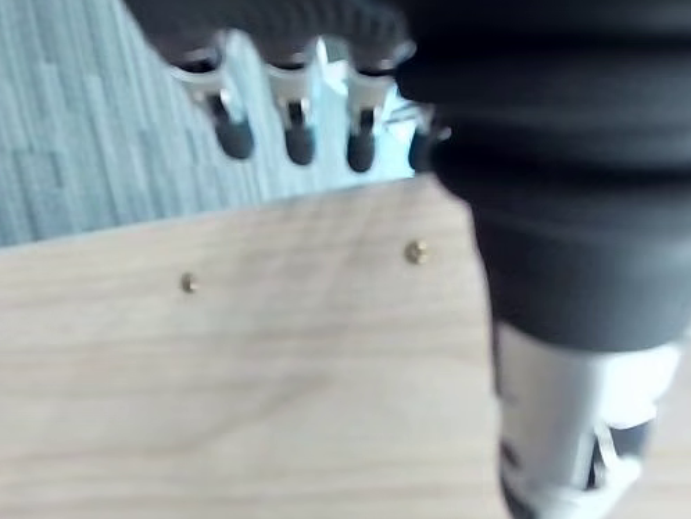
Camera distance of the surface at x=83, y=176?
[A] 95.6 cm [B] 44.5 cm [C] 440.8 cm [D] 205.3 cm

[A] 95.6 cm

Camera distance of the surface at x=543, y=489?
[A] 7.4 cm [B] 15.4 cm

[A] 7.4 cm

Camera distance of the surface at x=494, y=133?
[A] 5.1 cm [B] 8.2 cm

[A] 5.1 cm

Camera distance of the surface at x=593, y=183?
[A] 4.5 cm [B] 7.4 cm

[A] 4.5 cm

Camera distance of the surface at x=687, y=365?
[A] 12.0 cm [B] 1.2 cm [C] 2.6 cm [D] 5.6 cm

[A] 12.0 cm

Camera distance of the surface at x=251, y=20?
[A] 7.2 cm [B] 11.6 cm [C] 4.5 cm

[A] 7.2 cm

